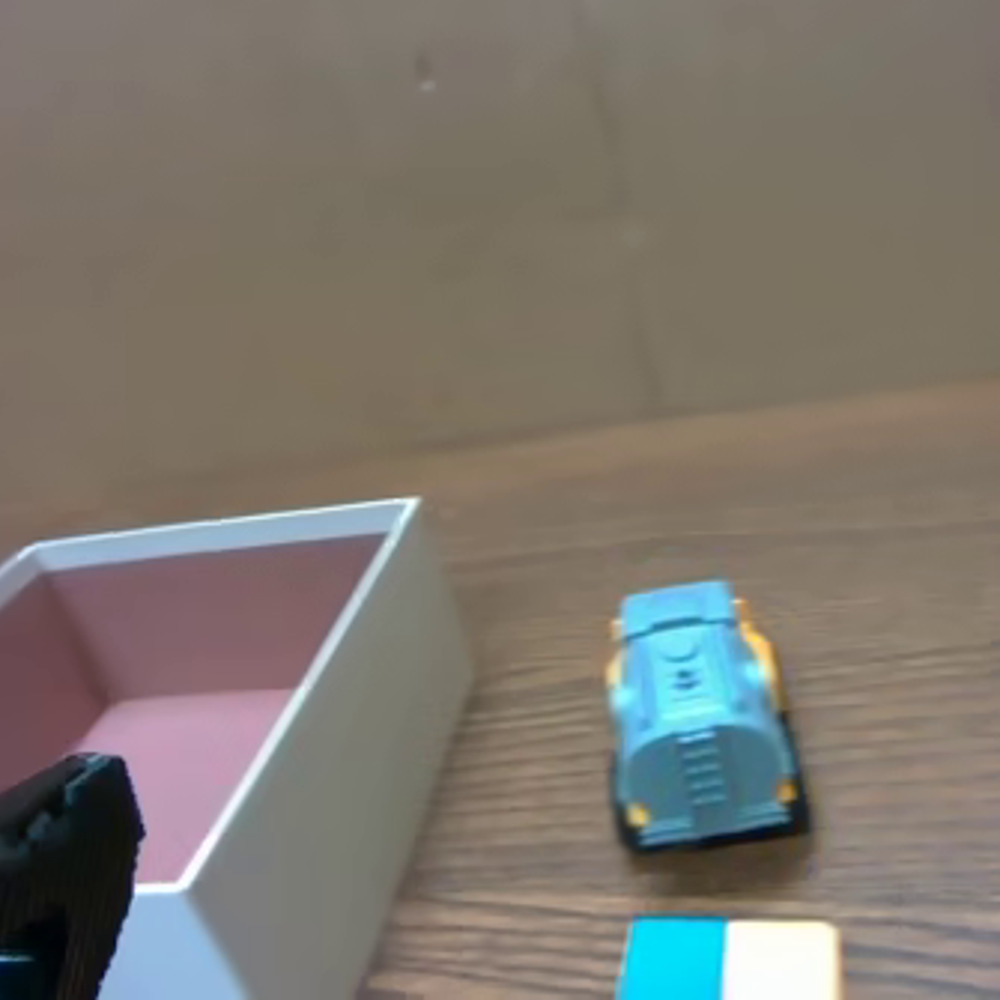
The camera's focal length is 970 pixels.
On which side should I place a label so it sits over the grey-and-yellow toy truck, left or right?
right
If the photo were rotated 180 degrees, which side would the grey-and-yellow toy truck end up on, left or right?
left
